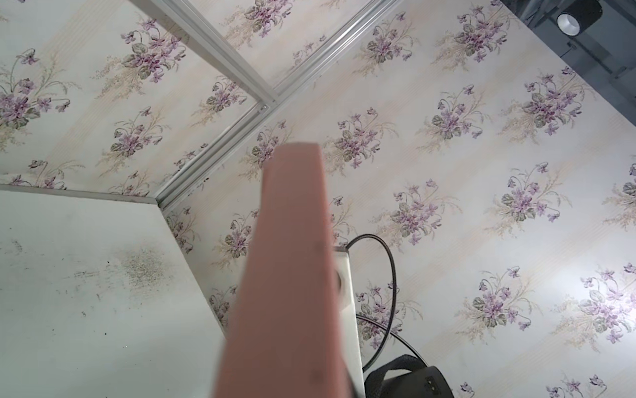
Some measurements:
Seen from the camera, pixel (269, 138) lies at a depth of 34 inches.
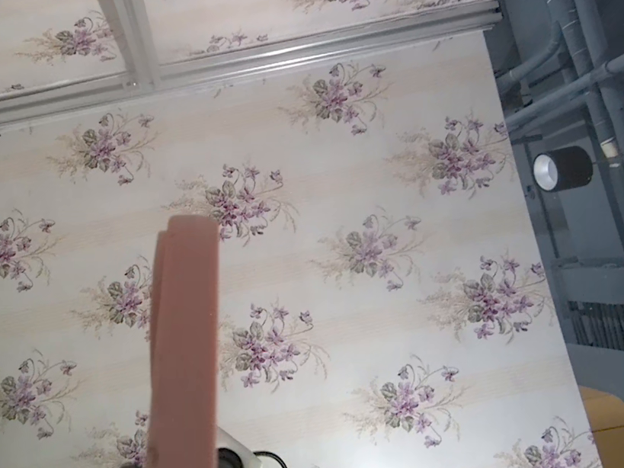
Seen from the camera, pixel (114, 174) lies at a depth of 31 inches.
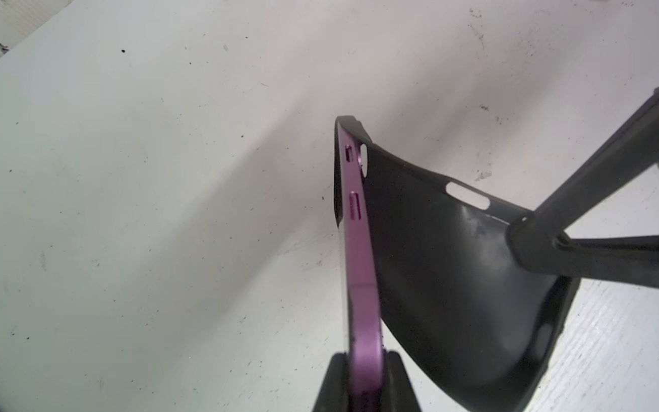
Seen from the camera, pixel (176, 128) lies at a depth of 14 inches.
